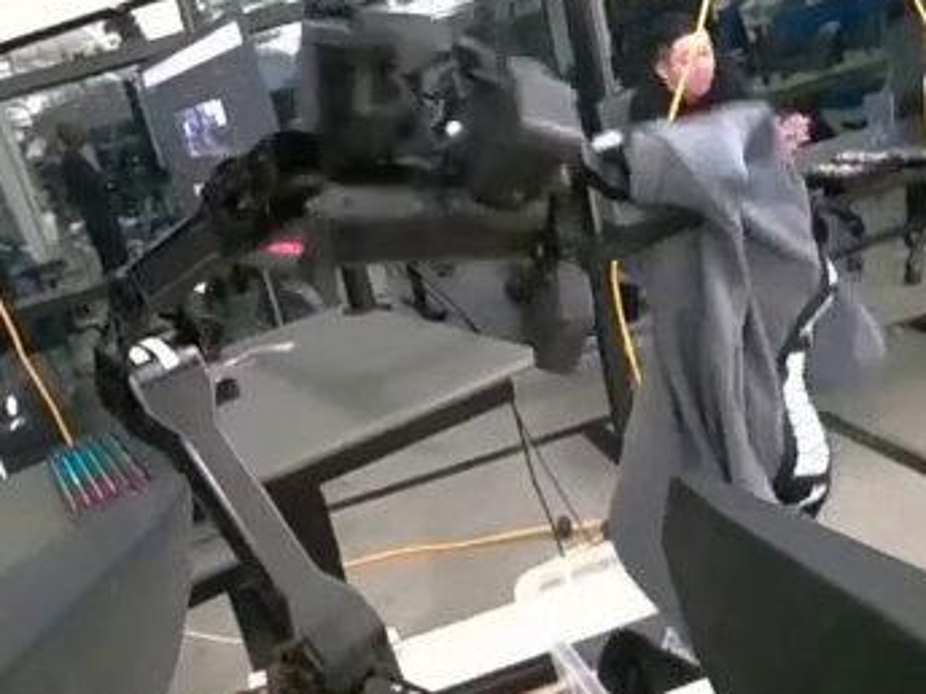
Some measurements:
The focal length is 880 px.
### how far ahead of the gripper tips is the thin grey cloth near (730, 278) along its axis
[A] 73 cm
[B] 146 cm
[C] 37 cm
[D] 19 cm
[C]

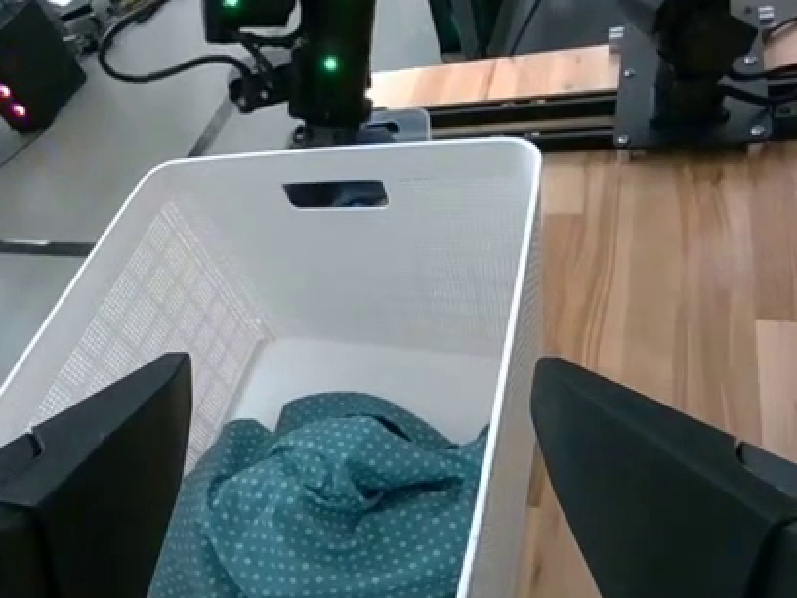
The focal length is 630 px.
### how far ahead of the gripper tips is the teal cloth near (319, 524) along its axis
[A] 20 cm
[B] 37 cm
[A]

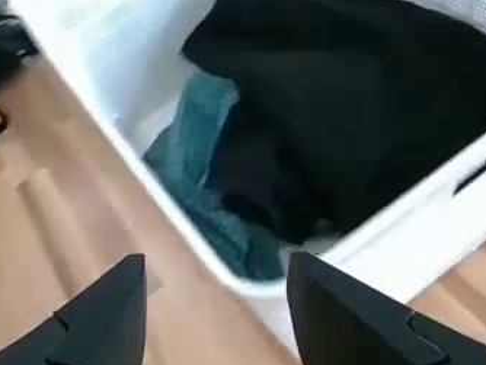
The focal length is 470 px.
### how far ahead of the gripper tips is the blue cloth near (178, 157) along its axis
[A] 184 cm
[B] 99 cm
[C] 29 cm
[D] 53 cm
[C]

